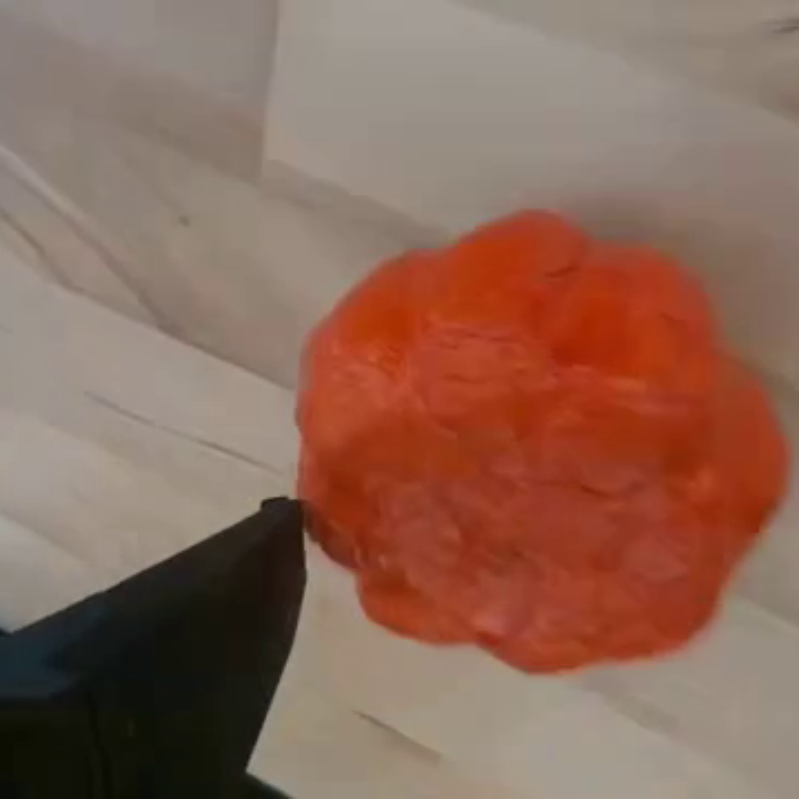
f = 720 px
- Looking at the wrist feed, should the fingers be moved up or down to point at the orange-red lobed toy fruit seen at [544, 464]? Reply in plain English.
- Needs to go up.
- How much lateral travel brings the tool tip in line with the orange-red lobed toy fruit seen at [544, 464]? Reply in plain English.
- From here, 0.5 cm left.
